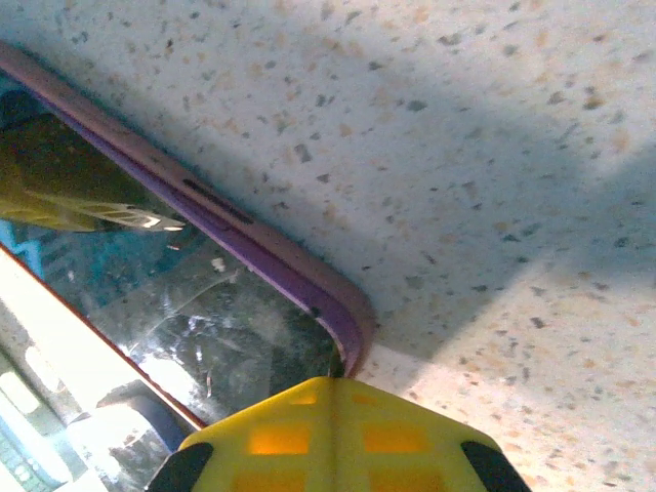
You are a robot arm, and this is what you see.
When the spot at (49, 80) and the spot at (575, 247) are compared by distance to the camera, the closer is the spot at (575, 247).
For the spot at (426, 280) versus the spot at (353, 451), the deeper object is the spot at (426, 280).
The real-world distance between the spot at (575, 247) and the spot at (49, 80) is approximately 5.6 inches.
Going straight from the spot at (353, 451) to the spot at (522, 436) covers 2.3 inches.
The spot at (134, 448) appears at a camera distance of 6.2 inches.
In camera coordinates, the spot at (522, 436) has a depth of 3.8 inches.
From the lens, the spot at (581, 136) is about 2.8 inches away.
